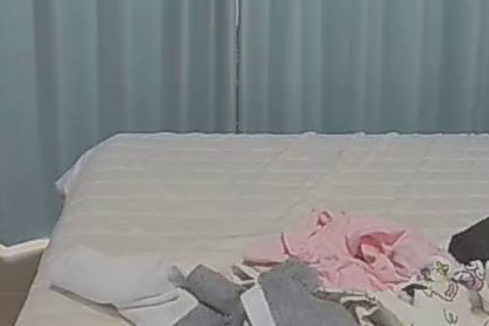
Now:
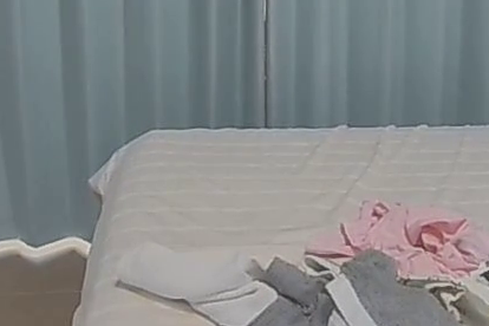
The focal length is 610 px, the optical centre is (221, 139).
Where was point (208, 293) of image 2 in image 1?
[132, 299]
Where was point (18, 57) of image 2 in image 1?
out of view
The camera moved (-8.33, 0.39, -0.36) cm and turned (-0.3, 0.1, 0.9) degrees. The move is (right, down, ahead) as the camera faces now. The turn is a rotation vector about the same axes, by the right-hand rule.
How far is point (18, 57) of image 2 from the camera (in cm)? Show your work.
Match in image 1: out of view, so can't triangulate
Estimated depth ≈ 167.7 cm
